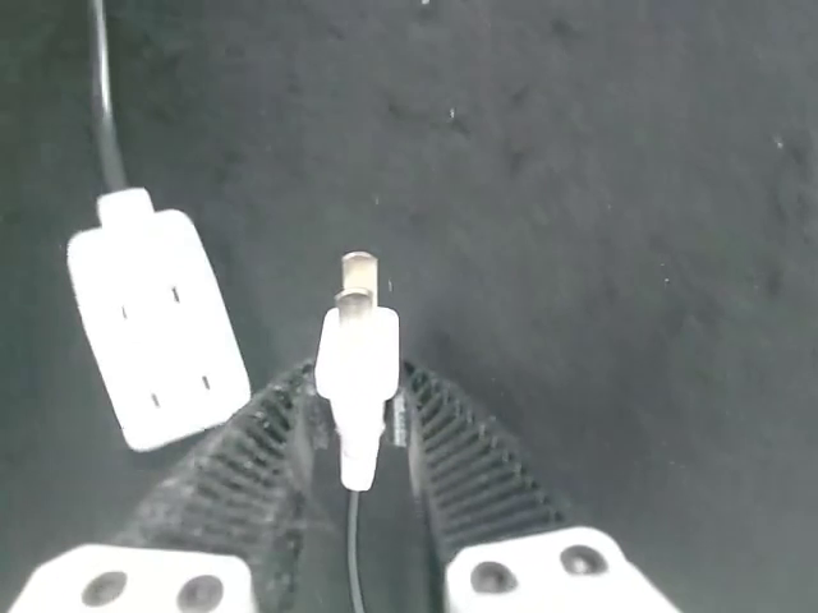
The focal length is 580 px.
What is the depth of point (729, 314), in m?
0.194
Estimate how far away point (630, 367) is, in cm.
18.6
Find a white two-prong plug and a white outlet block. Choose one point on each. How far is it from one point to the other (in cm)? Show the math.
White two-prong plug: pixel (355, 362), depth ≈ 11.3 cm
White outlet block: pixel (156, 335), depth ≈ 14.9 cm
Difference in the image plane ≈ 5.4 cm
Depth difference = 14.9 - 11.3 = 3.6 cm
Total distance = √(difference in the image plane² + depth difference²) = √(5.4² + 3.6²) = 6.5 cm
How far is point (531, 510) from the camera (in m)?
0.089
